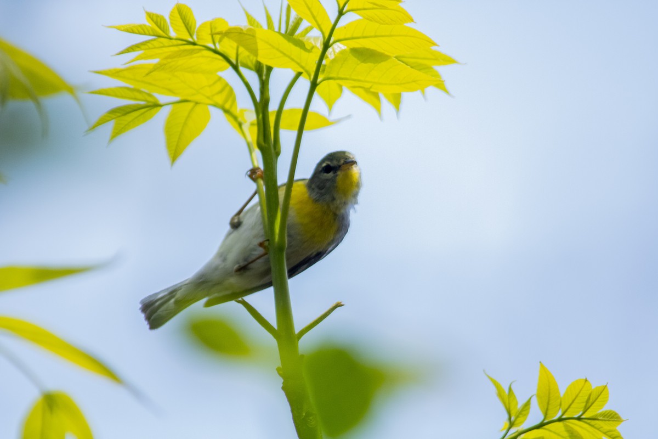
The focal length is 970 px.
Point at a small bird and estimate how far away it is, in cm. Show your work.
Pixel: (250, 243)
Edge pixels: (150, 324), (359, 178)
Size in the image = √((359 − 150)² + (324 − 178)²) = 255 px
Physical size ≈ 10.2 cm
Distance from the camera = focal length × physical size ÷ size in the image = 970 × 10.2 ÷ 255 = 38.8 cm
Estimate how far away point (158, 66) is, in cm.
18.9
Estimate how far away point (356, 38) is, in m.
0.19
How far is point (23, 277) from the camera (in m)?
0.13
